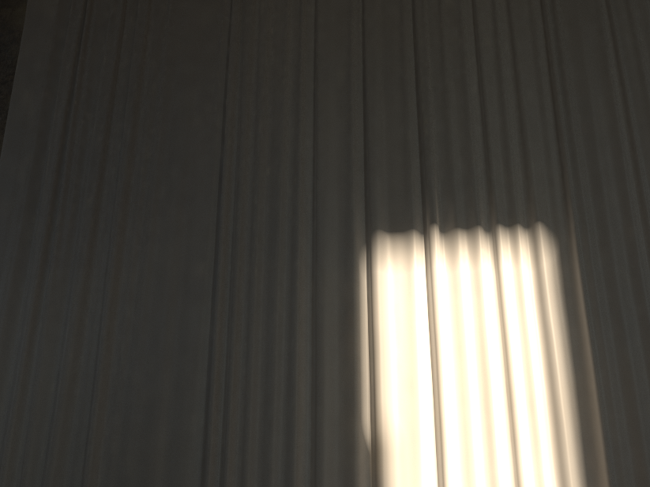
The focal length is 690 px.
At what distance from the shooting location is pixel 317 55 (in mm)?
8093

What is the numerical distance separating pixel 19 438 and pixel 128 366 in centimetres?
123

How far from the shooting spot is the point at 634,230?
21.9 feet

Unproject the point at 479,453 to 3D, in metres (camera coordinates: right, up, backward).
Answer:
(1.38, -1.86, -5.96)

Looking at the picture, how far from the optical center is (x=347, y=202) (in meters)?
7.23

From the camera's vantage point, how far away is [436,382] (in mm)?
6285

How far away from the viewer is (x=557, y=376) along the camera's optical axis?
241 inches

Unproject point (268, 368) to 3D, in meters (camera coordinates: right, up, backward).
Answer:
(-0.54, -1.19, -6.55)

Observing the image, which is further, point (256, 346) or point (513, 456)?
point (256, 346)

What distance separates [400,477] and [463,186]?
3.00 m

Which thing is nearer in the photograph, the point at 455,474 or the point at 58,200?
the point at 455,474

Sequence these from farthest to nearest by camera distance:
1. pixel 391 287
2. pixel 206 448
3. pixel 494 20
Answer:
pixel 494 20, pixel 391 287, pixel 206 448

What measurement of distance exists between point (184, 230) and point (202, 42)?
2394 millimetres

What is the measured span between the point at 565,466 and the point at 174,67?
19.7 ft

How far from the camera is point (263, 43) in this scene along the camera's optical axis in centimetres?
824

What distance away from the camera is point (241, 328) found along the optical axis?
6.79 metres

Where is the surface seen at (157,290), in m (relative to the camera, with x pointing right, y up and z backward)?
(-1.69, -0.48, -7.06)

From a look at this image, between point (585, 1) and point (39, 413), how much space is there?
7179 mm

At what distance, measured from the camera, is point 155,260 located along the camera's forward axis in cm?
723

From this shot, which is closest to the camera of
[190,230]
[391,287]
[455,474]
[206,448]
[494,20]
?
[455,474]

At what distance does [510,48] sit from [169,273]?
4379 mm

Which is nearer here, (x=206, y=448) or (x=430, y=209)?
(x=206, y=448)

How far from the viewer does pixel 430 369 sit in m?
6.40
